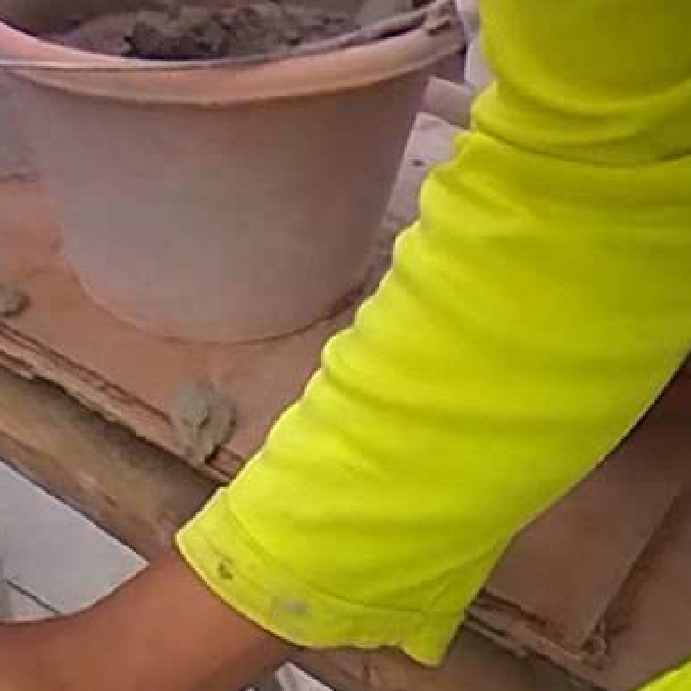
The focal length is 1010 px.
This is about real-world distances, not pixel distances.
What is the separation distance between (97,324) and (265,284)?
0.096 meters

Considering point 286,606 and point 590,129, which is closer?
point 590,129

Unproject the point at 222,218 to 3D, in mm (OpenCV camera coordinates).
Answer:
(-54, -56, 443)

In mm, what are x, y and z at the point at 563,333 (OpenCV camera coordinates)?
(63, -4, 292)

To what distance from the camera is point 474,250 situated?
29.7cm

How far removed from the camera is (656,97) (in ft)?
0.827

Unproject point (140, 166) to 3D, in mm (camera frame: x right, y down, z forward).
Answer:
(-87, -76, 427)

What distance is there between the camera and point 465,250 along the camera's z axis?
0.298 meters

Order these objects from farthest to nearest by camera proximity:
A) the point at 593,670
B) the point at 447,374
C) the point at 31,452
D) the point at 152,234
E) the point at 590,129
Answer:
the point at 31,452, the point at 152,234, the point at 593,670, the point at 447,374, the point at 590,129

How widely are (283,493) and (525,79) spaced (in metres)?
0.137

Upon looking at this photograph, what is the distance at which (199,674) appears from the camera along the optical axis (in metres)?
0.296

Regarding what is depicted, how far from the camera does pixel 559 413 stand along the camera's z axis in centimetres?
29.6

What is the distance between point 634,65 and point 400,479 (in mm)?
131

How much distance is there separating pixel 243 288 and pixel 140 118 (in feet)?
0.349

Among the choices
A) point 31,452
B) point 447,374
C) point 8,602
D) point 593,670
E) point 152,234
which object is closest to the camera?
point 447,374

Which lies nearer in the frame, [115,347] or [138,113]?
[138,113]

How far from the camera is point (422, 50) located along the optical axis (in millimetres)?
413

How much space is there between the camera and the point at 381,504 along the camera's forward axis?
29.5 cm

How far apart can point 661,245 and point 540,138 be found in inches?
1.88

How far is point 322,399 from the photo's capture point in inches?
12.31

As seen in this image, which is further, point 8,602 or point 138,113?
point 8,602

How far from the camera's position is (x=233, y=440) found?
0.442 meters

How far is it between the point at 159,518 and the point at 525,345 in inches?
9.51
